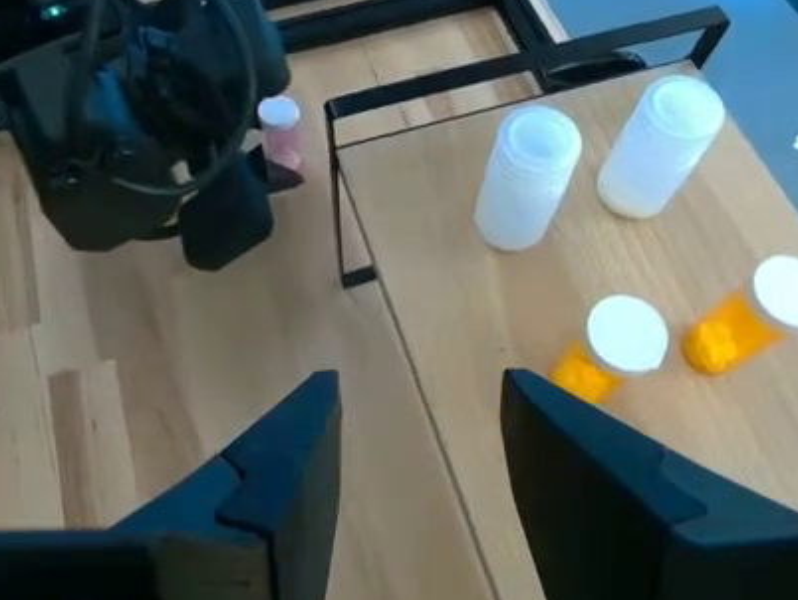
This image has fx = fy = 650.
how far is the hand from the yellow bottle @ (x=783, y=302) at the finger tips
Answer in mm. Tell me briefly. Around 164mm to the yellow bottle @ (x=783, y=302).
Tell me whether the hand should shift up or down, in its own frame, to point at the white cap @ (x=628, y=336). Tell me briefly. Move down.
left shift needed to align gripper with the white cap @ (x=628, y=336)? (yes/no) no
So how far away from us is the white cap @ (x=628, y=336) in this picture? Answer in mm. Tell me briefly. The white cap @ (x=628, y=336) sits about 209mm away.
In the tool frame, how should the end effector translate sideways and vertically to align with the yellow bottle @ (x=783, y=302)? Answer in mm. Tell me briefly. The gripper should go 127mm right and 25mm down.
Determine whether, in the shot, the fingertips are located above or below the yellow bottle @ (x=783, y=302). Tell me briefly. The fingertips appear below the yellow bottle @ (x=783, y=302) in the shot.
